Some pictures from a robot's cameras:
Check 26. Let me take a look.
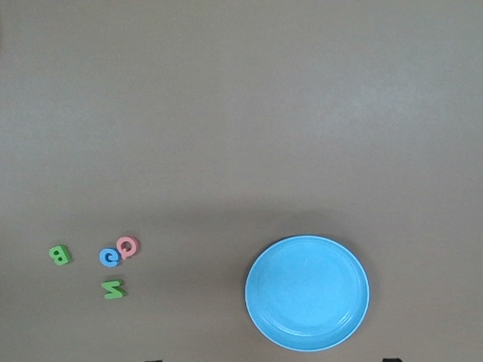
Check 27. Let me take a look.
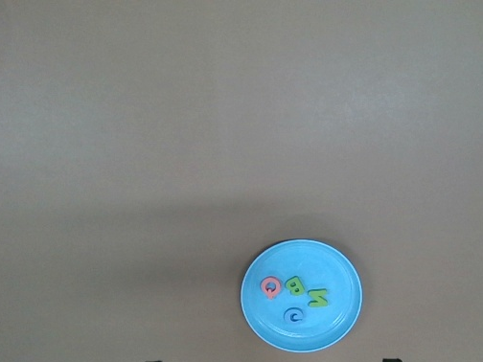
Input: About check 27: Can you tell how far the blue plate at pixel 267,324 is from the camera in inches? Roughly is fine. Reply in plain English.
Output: That's 25 inches.
